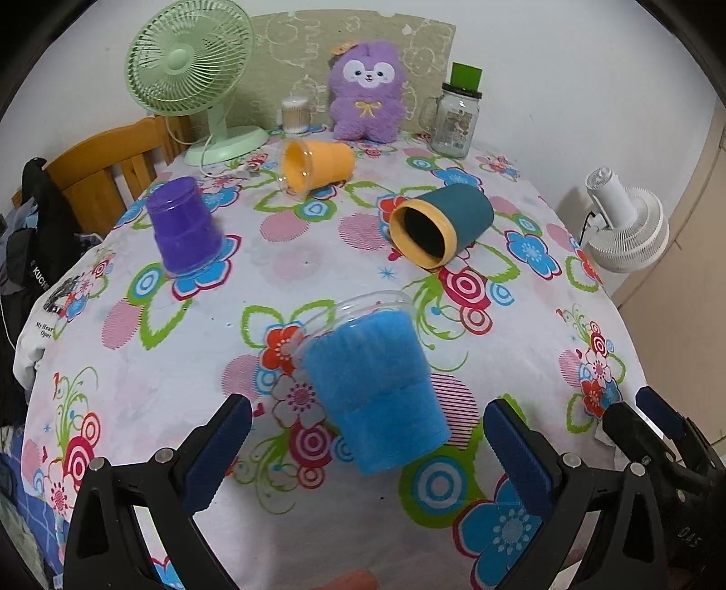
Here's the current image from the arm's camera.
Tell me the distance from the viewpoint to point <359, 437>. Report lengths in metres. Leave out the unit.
0.124

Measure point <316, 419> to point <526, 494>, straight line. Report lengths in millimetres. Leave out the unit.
134

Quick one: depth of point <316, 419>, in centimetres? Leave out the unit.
17.0

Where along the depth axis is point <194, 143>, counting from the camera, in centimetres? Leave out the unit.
40.9

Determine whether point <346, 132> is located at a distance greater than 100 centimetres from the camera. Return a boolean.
False

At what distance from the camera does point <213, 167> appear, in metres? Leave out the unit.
0.376

